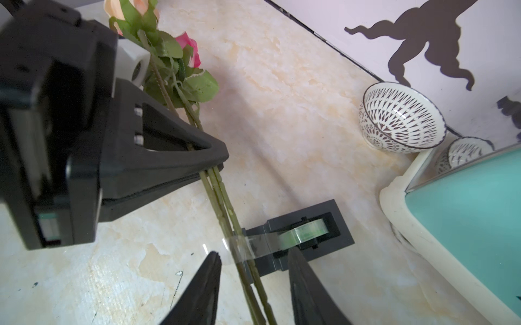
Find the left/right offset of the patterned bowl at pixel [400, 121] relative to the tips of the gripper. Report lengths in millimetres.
My estimate is 242 mm right.
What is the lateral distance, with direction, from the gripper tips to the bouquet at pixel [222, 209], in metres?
Probably 0.021 m left.
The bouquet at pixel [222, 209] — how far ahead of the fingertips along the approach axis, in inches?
It's 1.1 in.
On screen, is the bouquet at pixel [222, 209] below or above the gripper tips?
The bouquet at pixel [222, 209] appears above the gripper tips in the shot.
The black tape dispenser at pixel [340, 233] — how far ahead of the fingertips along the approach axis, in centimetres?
The black tape dispenser at pixel [340, 233]: 6.7 cm.
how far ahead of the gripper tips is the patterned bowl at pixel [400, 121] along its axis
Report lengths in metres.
It's 0.234 m.
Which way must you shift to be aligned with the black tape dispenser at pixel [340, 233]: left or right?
Right, no doubt.
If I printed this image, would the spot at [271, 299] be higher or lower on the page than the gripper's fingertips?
In the image, the spot at [271, 299] appears lower than the gripper's fingertips.
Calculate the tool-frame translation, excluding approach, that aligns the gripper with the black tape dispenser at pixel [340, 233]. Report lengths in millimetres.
You'd move 85 mm right and 57 mm down.
